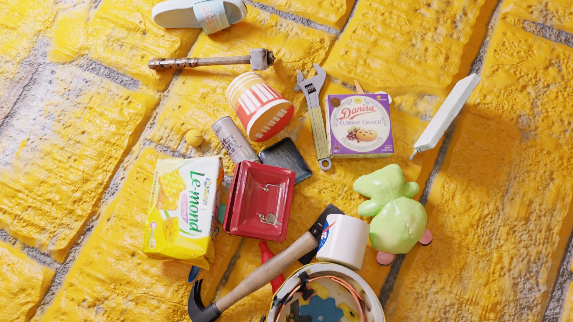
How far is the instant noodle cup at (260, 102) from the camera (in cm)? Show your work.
Endpoints: (242, 73), (277, 133)
True size ≈ 16.0 cm
Size in the image = sqrt((277 - 242)^2 + (133 - 73)^2) = 69 px
Focal length ≈ 410 px
Distance = focal length * true size / size in the image = 410 * 16.0 / 69 = 95.1 cm
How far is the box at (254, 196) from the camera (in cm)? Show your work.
Endpoints: (267, 165), (252, 238)
True size ≈ 15.8 cm
Size in the image = sqrt((267 - 252)^2 + (238 - 165)^2) = 75 px
Distance = focal length * true size / size in the image = 410 * 15.8 / 75 = 86.4 cm
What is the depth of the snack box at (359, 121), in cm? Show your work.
Endpoints: (326, 125), (391, 125)
True size ≈ 14.9 cm
Size in the image = 391 - 326 = 65 px
Distance = focal length * true size / size in the image = 410 * 14.9 / 65 = 94.0 cm
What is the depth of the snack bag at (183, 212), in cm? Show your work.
Endpoints: (216, 156), (203, 268)
True size ≈ 24.8 cm
Size in the image = sqrt((216 - 203)^2 + (268 - 156)^2) = 113 px
Distance = focal length * true size / size in the image = 410 * 24.8 / 113 = 90.0 cm
